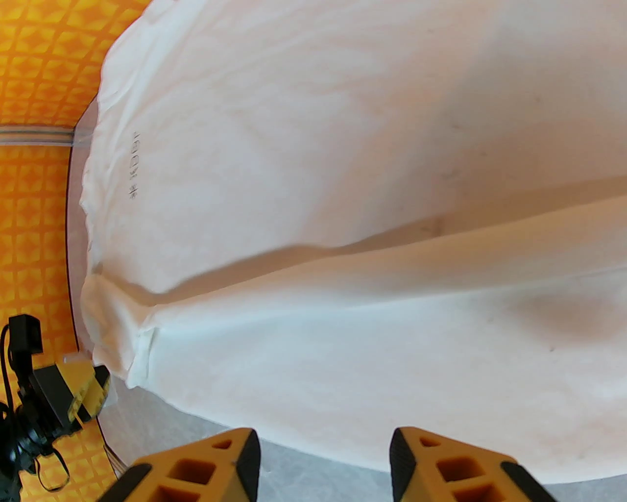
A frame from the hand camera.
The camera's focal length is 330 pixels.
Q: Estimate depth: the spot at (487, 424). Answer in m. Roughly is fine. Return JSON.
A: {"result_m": 0.12}
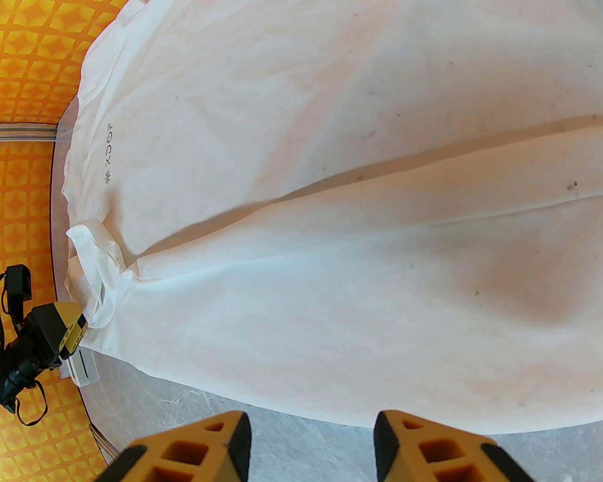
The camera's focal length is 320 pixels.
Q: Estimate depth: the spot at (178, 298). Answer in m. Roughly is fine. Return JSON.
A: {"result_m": 0.22}
